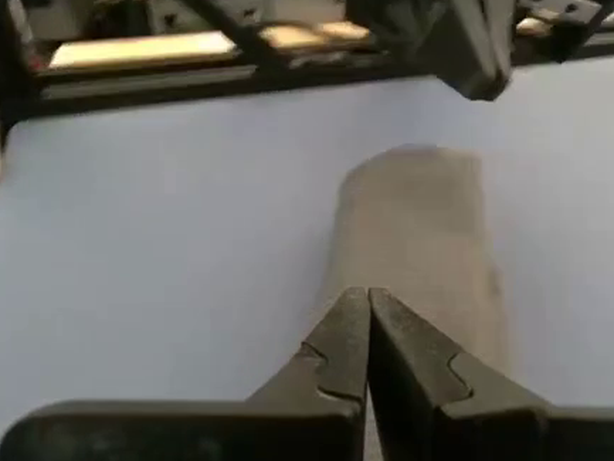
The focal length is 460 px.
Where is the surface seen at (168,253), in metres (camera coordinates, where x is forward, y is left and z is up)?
(0.264, 0.079, -0.013)

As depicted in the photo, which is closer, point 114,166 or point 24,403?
point 24,403

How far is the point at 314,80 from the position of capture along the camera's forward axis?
0.425 m

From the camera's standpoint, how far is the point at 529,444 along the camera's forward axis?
0.125 ft

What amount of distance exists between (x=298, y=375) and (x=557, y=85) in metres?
0.462

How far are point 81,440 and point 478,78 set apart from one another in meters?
0.148

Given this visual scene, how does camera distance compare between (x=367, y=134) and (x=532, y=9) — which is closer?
(x=532, y=9)

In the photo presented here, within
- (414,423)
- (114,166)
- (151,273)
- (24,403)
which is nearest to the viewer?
(414,423)

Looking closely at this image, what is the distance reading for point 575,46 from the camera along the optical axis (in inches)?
8.66

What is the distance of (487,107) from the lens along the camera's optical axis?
15.43 inches

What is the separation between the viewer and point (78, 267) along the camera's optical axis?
0.257m

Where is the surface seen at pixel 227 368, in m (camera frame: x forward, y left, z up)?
(0.209, 0.036, -0.062)

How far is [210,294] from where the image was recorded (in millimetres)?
241

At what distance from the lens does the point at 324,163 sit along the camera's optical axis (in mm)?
329

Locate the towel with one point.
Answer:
(416, 237)

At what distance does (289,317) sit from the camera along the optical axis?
23.0 centimetres

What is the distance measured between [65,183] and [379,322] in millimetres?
293

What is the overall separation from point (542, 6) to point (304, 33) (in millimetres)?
300
